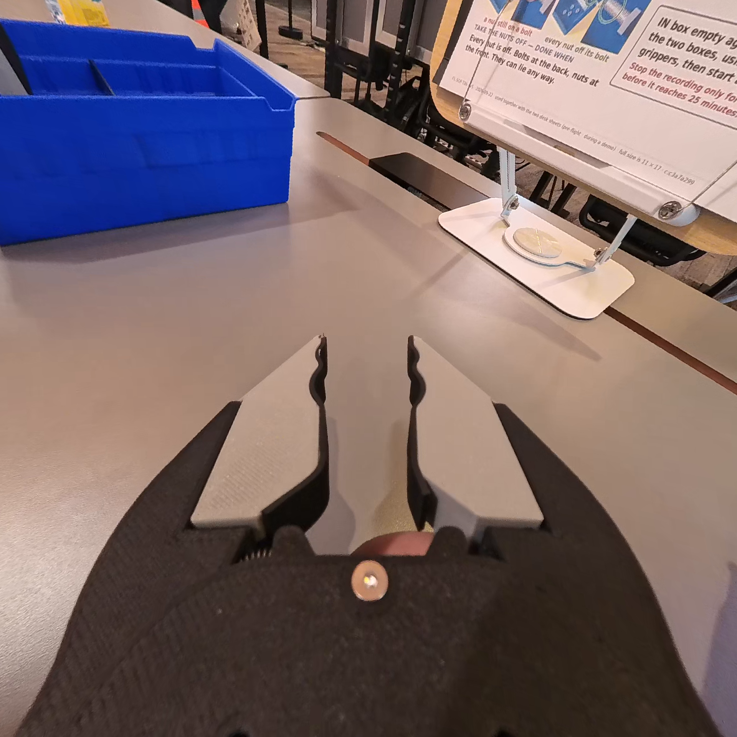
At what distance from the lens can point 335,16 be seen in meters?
0.797

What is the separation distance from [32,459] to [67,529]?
0.161 ft

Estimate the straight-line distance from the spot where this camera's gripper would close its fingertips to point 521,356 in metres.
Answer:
0.189

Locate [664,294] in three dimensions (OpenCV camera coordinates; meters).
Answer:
(0.370, -0.092, 0.386)

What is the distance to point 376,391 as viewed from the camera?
234mm

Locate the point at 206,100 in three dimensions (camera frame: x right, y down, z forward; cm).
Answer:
(-13.4, -22.1, 25.6)

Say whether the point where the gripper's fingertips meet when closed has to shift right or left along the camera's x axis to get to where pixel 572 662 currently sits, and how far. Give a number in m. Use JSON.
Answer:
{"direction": "right", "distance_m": 0.028}

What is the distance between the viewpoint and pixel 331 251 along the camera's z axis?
1.091 ft

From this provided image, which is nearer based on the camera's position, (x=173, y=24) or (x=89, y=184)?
(x=89, y=184)

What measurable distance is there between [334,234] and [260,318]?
0.502 ft

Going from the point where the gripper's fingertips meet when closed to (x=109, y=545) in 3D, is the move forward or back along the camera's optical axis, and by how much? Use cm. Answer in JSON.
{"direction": "back", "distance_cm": 9.4}

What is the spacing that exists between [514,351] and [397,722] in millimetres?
286

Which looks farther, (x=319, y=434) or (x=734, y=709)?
(x=734, y=709)

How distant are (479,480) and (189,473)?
6.7 cm

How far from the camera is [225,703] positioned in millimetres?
38

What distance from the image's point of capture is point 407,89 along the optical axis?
2372mm

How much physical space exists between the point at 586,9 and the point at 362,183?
0.896 ft

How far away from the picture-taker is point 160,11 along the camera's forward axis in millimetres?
880

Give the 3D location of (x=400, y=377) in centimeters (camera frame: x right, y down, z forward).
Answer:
(2.6, 0.7, 24.5)

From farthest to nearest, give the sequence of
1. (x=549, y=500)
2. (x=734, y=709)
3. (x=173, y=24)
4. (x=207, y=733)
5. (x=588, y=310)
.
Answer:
1. (x=173, y=24)
2. (x=588, y=310)
3. (x=734, y=709)
4. (x=549, y=500)
5. (x=207, y=733)

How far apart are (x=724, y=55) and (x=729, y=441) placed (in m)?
0.276

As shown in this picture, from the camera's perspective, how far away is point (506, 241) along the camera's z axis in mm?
396

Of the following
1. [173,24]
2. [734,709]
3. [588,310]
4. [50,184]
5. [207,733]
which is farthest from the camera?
[173,24]

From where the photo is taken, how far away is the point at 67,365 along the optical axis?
0.207m

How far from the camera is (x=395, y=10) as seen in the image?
682 mm

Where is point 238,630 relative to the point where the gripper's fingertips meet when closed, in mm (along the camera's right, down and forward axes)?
(-18, 52, -108)
